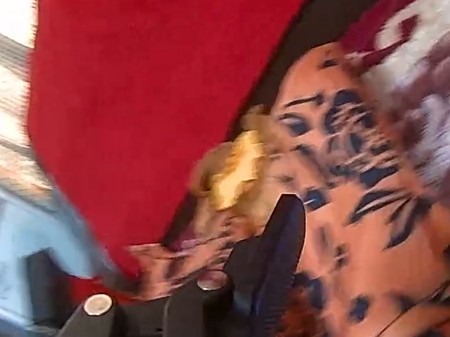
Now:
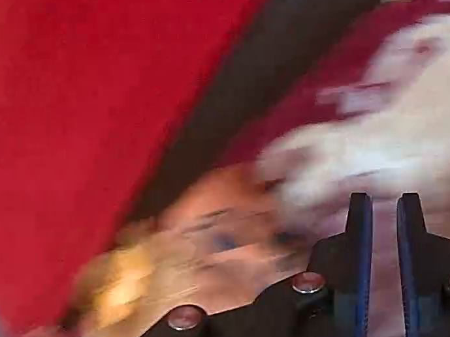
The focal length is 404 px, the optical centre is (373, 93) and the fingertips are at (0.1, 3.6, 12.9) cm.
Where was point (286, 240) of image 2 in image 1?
[394, 97]
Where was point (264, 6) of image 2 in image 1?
out of view
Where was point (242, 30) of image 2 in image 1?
out of view
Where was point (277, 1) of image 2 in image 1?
out of view
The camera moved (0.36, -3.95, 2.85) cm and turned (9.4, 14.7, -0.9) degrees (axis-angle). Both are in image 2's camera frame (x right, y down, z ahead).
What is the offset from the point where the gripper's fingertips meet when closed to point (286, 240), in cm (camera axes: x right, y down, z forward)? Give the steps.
In image 1: (394, 97)
Lens distortion: too large to triangulate
Depth by eye ≈ 19.4 cm
Right of the camera ≈ -4.5 cm
Down from the camera ≈ 7.6 cm
From the fingertips = (right, down, depth) - fingertips = (-4.5, 7.6, 19.4) - (0.1, 3.6, 12.9) = (-4.6, 4.0, 6.5) cm
Between the fingers? no
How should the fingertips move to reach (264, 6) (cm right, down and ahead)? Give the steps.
In image 1: out of view, so can't triangulate
Depth by eye ≈ 34.2 cm
Right of the camera ≈ -9.6 cm
Down from the camera ≈ -7.7 cm
From the fingertips = (right, down, depth) - fingertips = (-9.6, -7.7, 34.2) - (0.1, 3.6, 12.9) = (-9.7, -11.3, 21.3) cm
Between the fingers? no
